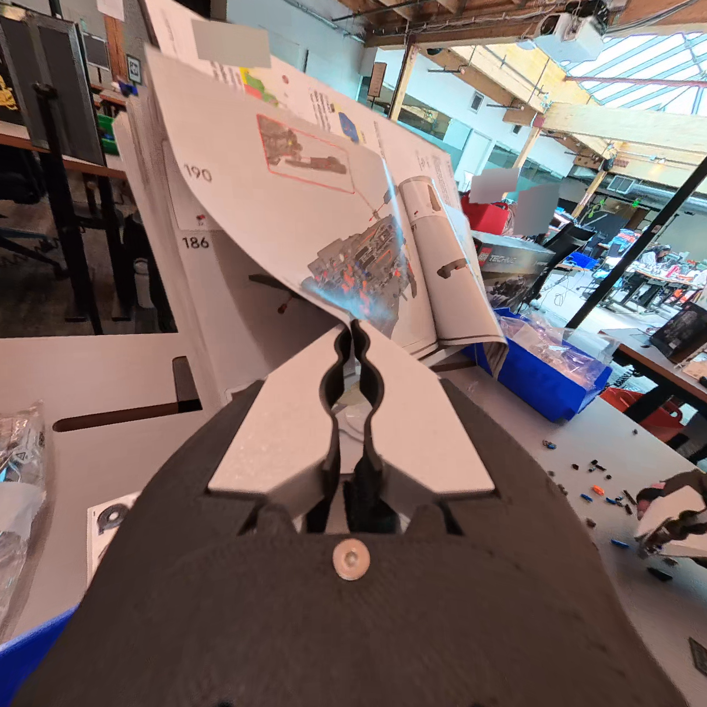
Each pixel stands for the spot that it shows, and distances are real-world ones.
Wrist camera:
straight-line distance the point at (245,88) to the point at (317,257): 15 centimetres
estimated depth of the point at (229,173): 17 centimetres
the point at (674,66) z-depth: 419 centimetres
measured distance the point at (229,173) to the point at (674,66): 728 centimetres
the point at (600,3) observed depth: 299 centimetres
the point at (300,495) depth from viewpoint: 7 centimetres
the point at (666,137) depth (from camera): 465 centimetres
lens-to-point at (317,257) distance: 21 centimetres
